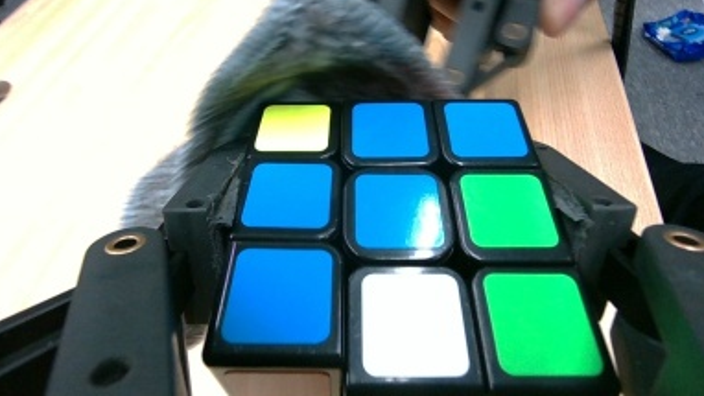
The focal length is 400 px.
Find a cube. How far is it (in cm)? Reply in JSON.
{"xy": [397, 231], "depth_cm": 7.5}
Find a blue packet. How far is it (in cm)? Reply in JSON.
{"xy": [692, 32], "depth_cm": 113.5}
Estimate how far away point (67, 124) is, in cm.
31.8
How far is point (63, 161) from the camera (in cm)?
29.2
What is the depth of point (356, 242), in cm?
7.4
